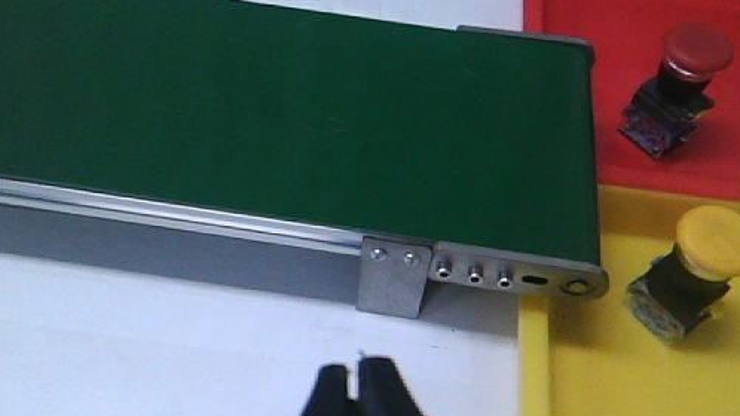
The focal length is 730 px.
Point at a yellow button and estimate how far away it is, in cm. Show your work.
Location: (719, 244)
Edge pixels: (707, 206), (730, 276)
Span in the image = sqrt((730 - 707)^2 + (276 - 206)^2) = 74 px
Actual span: about 3.6 cm
Depth = focal length * actual span / span in the image = 730 * 3.6 / 74 = 35.5 cm
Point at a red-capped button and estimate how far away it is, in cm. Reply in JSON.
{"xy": [700, 49], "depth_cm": 40.5}
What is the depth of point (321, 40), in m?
0.410
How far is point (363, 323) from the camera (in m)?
0.389
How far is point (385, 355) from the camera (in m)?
0.379
